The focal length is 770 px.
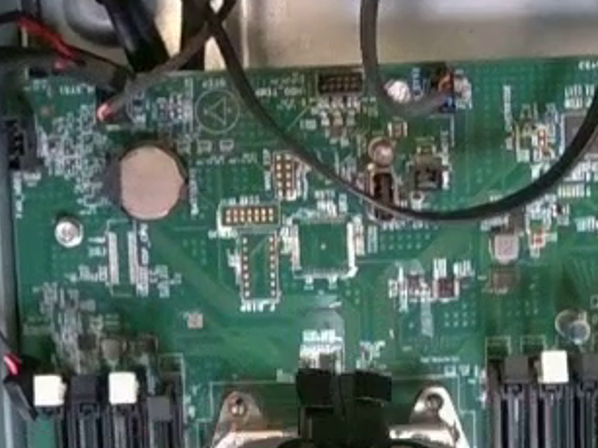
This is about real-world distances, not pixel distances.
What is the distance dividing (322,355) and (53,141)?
9.9 cm

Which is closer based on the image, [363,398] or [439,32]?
[363,398]

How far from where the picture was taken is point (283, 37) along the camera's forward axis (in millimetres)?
226

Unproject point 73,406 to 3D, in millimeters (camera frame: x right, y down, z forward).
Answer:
(-63, 51, 217)

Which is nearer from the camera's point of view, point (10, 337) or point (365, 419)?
point (365, 419)

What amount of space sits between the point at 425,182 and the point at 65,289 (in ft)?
0.352

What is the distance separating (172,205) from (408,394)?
0.087 m

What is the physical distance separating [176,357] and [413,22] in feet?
0.395

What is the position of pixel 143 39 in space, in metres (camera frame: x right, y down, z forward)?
(-0.045, -0.053, 0.218)

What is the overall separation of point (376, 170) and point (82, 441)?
0.381 ft

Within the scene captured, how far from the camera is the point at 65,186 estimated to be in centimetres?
21.8

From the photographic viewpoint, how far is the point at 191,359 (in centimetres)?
22.5

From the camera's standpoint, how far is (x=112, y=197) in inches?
8.41

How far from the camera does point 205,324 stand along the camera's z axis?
223 millimetres

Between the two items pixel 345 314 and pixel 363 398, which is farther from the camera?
pixel 345 314

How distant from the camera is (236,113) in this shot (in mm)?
216

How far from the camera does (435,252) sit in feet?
0.723

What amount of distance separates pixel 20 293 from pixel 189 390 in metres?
0.057

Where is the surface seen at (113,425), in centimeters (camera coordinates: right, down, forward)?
(-5.3, 5.8, 22.4)

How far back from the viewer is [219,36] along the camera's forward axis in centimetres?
17.5

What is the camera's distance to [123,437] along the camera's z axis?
0.738 feet
